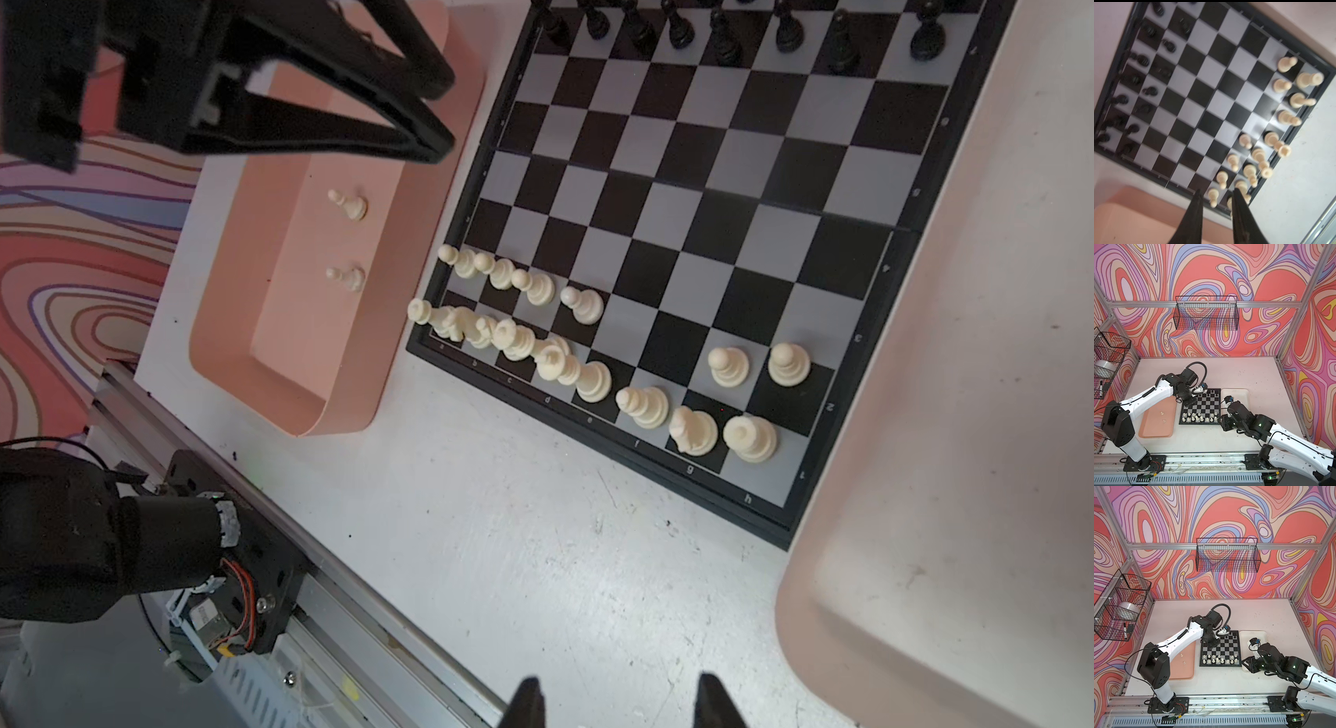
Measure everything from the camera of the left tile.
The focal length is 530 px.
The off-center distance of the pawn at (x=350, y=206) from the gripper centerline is 18.4 centimeters left.
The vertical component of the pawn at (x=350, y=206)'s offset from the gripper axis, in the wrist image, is 3.7 centimeters up.
